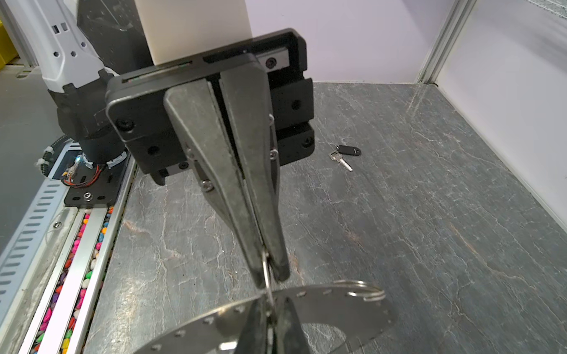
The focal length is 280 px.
Input: Quick one: depth of the black-headed key at column 345, row 151?
Output: 55.7 centimeters
Input: The spot at column 363, row 256 is how far from the camera?
Output: 42.1 centimeters
Input: Camera distance of the disc at column 167, row 346?
Output: 10.6 centimeters
Input: Give the depth of the spot at column 419, row 276 relative to the camera.
Output: 41.2 centimeters
Input: Depth reading at the spot at column 271, row 195?
Output: 10.6 centimeters
Input: What distance is the spot at column 233, row 121 from the camera at?
Output: 11.5 centimeters
